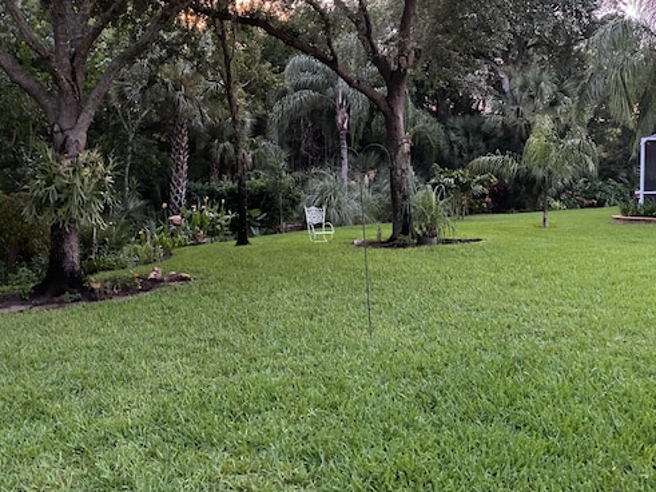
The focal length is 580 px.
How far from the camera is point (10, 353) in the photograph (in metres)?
4.52

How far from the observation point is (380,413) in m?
2.99

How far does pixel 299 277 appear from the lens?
7375 millimetres

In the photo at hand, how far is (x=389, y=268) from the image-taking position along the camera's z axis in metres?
7.78

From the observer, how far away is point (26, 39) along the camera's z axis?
683 centimetres

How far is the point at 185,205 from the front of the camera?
58.4 ft

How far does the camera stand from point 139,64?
15.4 m

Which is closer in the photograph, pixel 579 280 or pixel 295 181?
pixel 579 280

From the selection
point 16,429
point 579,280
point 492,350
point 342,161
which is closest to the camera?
point 16,429

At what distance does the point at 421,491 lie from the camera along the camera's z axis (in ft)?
7.53

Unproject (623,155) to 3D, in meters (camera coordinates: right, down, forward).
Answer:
(14.22, -4.35, 27.85)

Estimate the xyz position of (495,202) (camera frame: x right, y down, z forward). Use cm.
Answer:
(660, -172, 2299)

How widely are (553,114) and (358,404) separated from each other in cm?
2219

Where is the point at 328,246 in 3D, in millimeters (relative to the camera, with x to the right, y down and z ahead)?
(1, 7, 10698)

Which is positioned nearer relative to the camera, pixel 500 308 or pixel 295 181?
pixel 500 308

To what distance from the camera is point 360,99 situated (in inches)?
774

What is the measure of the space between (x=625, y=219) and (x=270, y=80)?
381 inches

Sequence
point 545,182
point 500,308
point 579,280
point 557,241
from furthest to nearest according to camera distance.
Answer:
point 545,182 > point 557,241 > point 579,280 > point 500,308

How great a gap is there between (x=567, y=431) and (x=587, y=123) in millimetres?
25791

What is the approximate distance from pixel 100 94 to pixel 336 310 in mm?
4244

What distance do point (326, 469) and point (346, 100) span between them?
18373mm

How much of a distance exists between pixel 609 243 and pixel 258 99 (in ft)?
44.5

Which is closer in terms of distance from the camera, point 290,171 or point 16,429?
point 16,429
